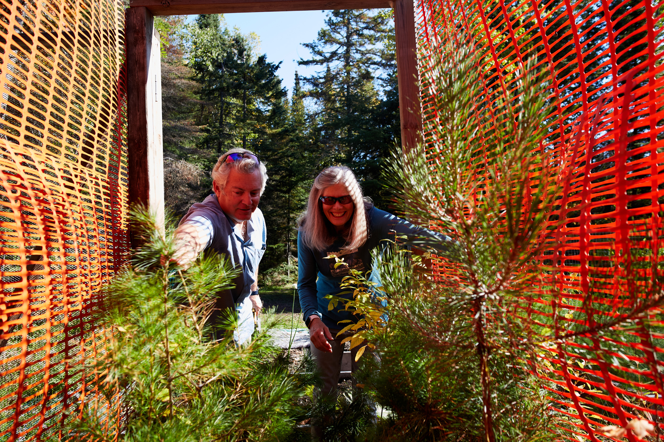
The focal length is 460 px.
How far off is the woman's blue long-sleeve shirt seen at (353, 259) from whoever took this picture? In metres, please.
2.236

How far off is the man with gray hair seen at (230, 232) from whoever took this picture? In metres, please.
2.114

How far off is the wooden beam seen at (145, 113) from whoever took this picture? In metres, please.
1.979

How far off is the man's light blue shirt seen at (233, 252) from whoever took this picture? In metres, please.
2.090

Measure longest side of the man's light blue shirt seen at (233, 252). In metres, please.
0.680

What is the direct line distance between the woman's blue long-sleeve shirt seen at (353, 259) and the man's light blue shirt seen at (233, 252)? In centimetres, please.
57.1

